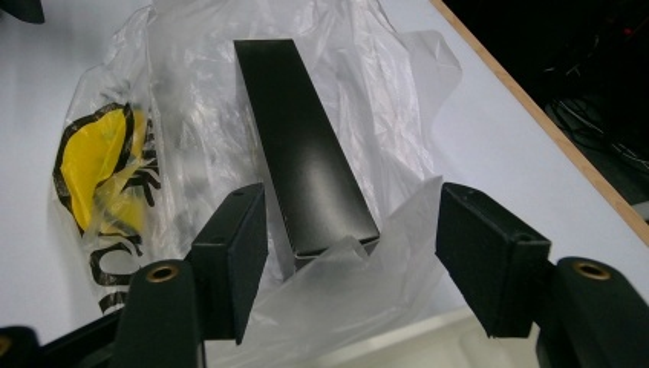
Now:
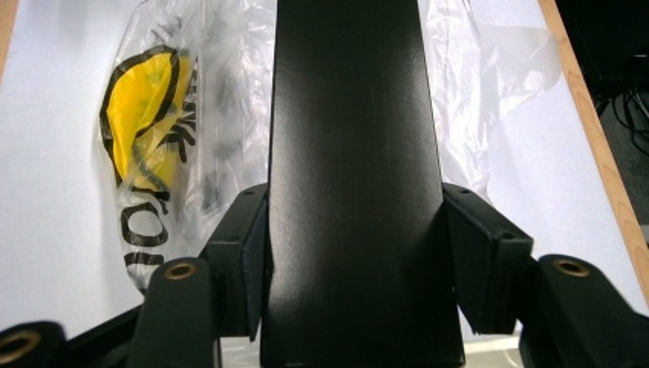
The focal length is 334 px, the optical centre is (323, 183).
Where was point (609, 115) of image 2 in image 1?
hidden
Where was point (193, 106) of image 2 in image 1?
[153, 153]
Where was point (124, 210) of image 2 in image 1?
[93, 253]
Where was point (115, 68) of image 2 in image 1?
[66, 128]
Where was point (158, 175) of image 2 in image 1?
[125, 219]
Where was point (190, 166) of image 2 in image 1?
[159, 209]
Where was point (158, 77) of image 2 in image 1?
[112, 132]
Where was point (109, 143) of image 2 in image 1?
[66, 199]
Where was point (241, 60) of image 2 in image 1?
[195, 103]
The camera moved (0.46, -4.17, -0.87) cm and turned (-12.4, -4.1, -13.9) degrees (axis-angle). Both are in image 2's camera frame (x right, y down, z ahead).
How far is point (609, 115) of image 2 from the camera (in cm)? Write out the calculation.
Same point in image 1: hidden, so can't triangulate
Estimated depth ≈ 142.0 cm
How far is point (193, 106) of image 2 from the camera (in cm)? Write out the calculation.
Same point in image 1: (153, 153)
Lens distortion: small
Corrected for the turn = (153, 153) rotated by (12.4, 4.1, 13.9) degrees = (194, 41)
Disparity in y = 41 - 106 = -65 px
Pixels from centre = 41 - 183 = -142 px
Depth = (focal length × move down - pixels from centre × move ahead) / disparity = (334 × (-4.17) - (-142) × (-0.87)) / (-65) = (-1392.78 - 123.54) / (-65) = -1516.32 / (-65) = 23.3 cm
